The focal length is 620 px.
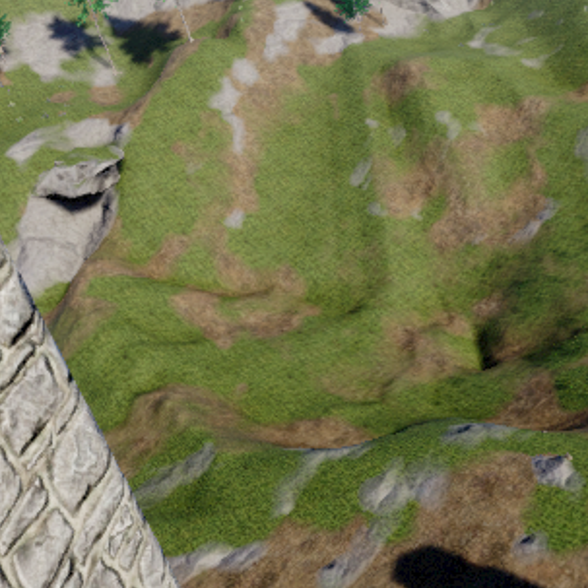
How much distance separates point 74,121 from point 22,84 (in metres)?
10.7

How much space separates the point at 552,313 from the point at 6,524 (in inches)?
1486

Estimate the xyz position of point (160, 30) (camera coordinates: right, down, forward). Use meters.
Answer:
(-15.37, -30.67, 69.26)

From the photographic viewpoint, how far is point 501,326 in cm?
4047

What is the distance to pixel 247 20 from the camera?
210ft

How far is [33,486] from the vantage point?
5978 mm

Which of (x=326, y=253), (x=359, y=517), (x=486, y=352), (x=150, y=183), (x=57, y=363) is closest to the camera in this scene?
(x=57, y=363)

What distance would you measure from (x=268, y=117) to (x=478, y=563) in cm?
4582

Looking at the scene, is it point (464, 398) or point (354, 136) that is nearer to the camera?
point (464, 398)

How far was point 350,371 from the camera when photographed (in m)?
39.7

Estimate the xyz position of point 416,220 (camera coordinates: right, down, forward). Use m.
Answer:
(9.99, -6.13, 49.19)

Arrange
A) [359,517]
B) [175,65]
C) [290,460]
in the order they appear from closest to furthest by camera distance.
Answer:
[359,517] → [290,460] → [175,65]

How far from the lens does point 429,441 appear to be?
27.9m

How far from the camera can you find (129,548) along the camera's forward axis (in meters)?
7.26

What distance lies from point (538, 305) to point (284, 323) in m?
17.3

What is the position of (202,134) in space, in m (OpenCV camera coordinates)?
(-8.28, -14.90, 56.48)

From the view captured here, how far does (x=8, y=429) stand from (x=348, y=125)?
5450cm

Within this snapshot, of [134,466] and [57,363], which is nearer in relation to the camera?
[57,363]

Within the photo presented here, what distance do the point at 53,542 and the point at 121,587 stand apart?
1.25 m

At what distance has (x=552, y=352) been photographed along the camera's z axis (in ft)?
118

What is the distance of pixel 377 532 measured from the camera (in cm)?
2469

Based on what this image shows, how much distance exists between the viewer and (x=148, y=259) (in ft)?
165

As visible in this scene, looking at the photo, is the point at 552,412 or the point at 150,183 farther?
the point at 150,183
